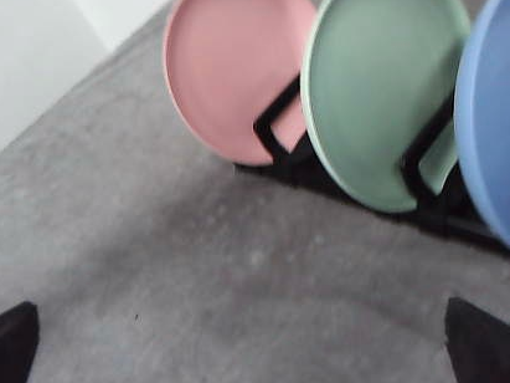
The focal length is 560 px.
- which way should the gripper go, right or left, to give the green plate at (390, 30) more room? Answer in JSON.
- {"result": "left"}
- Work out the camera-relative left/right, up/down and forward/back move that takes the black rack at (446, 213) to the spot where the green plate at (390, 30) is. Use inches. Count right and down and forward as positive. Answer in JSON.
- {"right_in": -1.6, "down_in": -5.8, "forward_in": 0.5}
